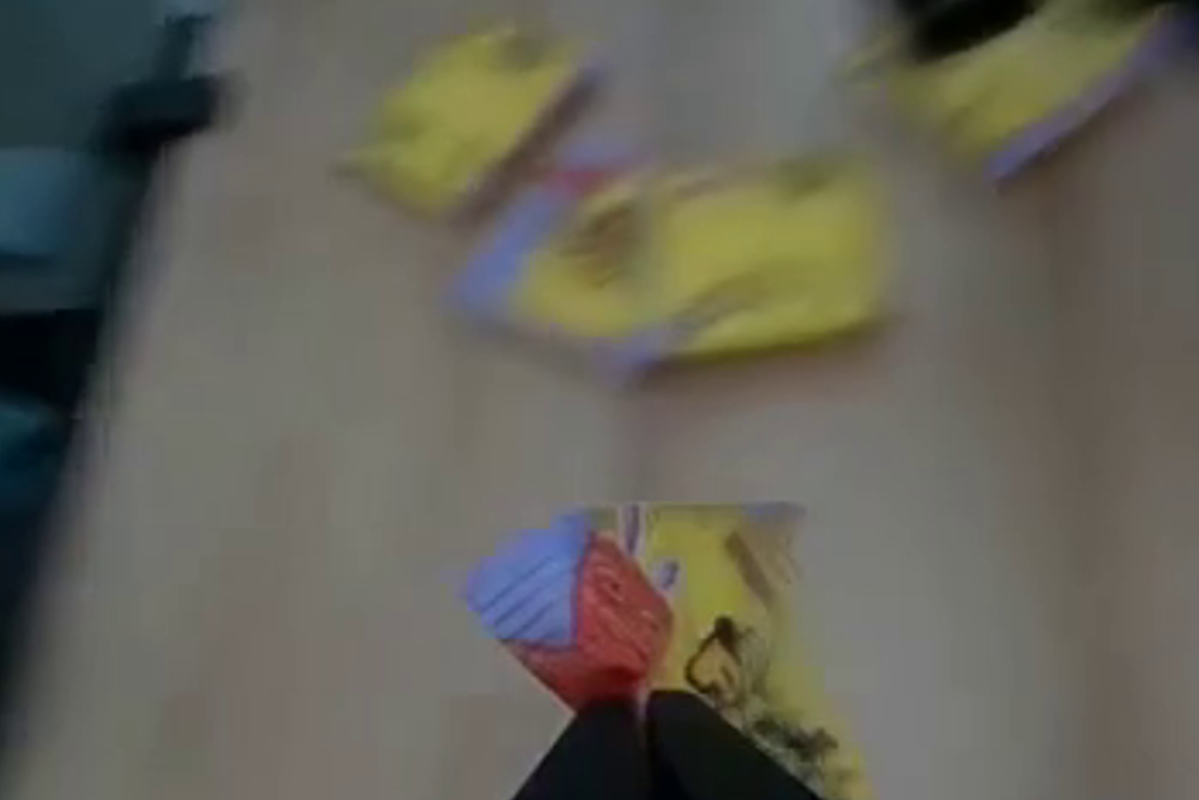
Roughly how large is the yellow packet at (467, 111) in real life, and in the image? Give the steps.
Actual size ≈ 8.3 cm
Edges: (385, 194), (545, 34)
Size in the image = √((545 - 385)² + (194 - 34)²) = 226 px
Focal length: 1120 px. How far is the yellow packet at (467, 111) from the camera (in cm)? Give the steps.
Distance from the camera = focal length × actual size / size in the image = 1120 × 8.3 / 226 = 41.1 cm
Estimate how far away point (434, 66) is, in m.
0.426
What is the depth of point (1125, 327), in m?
0.314
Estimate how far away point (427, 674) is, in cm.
33.3
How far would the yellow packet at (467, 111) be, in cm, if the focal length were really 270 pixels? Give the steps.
Distance from the camera = focal length × actual size / size in the image = 270 × 8.3 / 226 = 9.9 cm
